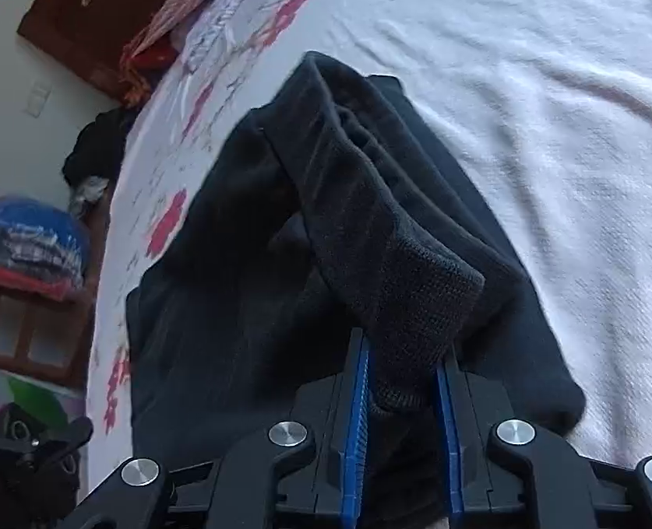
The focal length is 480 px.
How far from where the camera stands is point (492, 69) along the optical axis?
0.709ft

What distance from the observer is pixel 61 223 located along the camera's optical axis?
1381 millimetres

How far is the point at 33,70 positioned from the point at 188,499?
223.6 cm

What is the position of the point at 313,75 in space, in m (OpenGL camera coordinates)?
(-0.007, 0.077, -0.187)

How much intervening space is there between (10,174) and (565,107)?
2413 mm

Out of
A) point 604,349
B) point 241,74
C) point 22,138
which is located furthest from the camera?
point 22,138

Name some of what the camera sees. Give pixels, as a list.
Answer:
- dark pants (276, 296)

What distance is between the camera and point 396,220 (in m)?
0.130

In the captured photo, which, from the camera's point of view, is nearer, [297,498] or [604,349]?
[297,498]

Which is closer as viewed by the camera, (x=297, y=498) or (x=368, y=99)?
(x=297, y=498)

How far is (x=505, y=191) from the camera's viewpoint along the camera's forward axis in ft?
0.614

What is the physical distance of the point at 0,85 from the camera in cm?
167.8

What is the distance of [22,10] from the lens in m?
1.530

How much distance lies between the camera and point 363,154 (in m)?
0.157

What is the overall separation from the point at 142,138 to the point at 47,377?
73.3 cm

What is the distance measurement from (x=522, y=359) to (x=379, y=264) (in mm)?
53

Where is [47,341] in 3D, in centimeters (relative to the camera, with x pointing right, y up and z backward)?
(-89.6, -25.8, -133.8)

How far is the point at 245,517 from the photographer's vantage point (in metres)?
0.063
